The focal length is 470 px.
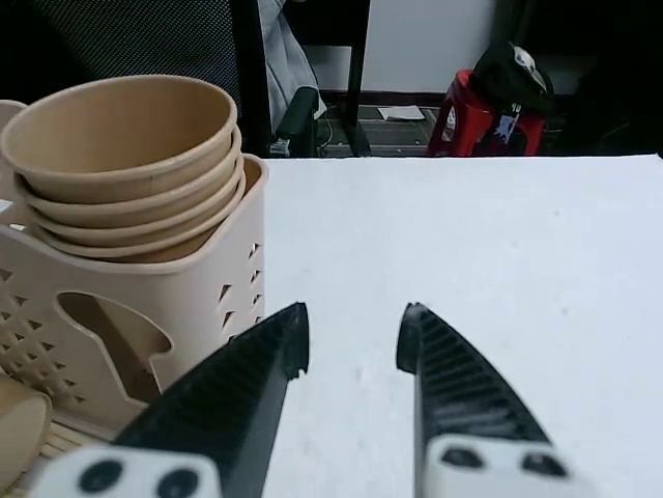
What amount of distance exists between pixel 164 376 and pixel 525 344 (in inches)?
9.61

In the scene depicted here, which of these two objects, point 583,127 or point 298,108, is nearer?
point 298,108

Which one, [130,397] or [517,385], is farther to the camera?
[517,385]

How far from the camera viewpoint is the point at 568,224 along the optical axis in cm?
43.4

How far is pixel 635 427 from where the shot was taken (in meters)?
0.286

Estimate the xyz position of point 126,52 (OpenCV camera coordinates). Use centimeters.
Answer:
(-28.2, -25.8, 61.5)

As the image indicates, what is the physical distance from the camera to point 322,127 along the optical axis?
199.0 cm

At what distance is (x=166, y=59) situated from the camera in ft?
2.031

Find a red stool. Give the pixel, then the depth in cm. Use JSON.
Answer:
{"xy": [487, 109], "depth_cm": 135.5}

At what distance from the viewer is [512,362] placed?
1.037 ft

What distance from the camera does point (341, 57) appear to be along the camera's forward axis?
1983 mm

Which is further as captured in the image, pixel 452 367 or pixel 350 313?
pixel 350 313

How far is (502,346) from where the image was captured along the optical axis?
1.071 feet

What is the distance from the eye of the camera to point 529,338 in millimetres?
333

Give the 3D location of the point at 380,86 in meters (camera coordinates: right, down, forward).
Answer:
(0.172, -0.722, 2.079)

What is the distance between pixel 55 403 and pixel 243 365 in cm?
20.5

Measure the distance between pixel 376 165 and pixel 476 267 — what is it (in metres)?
0.162

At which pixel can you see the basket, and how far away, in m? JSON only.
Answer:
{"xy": [136, 312], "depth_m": 0.164}

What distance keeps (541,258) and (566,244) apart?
0.035m
